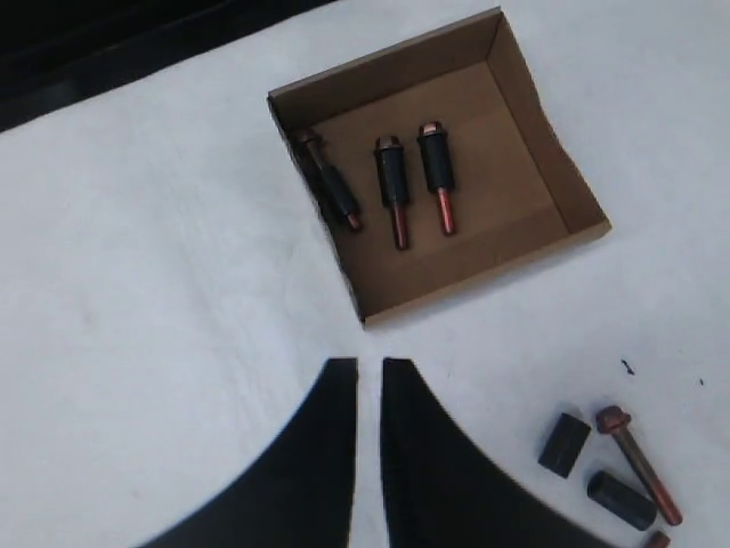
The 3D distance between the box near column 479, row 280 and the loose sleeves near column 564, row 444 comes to 10.1 centimeters.
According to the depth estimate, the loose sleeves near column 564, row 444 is 31.3 centimeters from the camera.
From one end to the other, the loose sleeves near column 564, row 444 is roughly 3.2 centimeters.
